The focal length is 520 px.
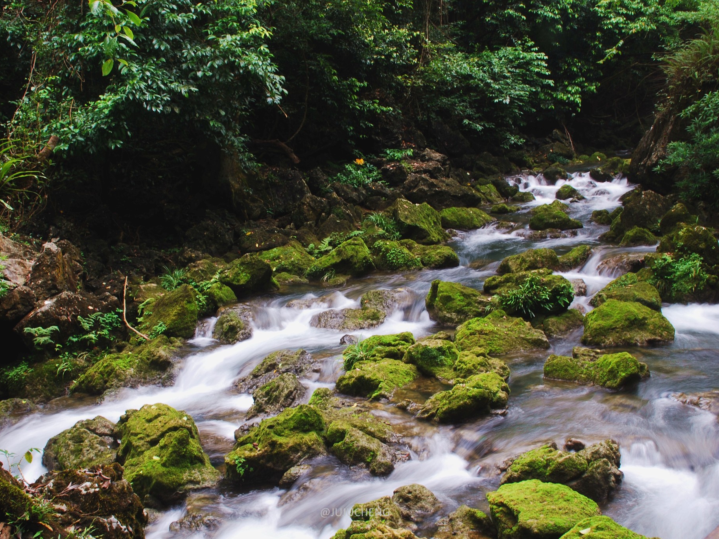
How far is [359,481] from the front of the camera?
170 inches

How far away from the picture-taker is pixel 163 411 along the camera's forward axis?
199 inches

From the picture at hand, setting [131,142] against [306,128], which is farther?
[306,128]

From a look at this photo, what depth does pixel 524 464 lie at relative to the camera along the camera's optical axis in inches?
154

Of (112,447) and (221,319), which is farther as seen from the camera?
(221,319)

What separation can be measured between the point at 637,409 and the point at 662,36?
2150 centimetres

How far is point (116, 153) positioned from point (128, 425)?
9334mm

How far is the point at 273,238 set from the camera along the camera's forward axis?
12.3 m

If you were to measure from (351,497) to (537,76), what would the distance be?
814 inches

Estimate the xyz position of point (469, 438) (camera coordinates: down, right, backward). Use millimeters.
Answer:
(1571, 1025, -4849)

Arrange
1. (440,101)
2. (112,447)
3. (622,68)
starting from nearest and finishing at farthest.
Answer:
1. (112,447)
2. (440,101)
3. (622,68)

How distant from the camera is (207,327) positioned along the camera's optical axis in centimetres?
871

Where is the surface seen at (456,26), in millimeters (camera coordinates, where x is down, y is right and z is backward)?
(-9418, 3760, -20150)

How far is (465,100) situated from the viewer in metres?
19.1

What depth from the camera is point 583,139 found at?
81.3 ft

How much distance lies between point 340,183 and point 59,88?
299 inches

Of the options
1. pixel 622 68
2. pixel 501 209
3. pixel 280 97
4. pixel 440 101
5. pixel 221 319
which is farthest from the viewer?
pixel 622 68

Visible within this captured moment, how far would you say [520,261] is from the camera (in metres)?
9.45

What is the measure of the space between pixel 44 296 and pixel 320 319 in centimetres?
430

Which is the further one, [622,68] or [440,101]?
[622,68]

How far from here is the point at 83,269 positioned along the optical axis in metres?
9.23

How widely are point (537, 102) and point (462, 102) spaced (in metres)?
4.61

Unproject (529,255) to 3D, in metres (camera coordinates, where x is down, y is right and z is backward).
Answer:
(-0.25, 3.08, -9.50)
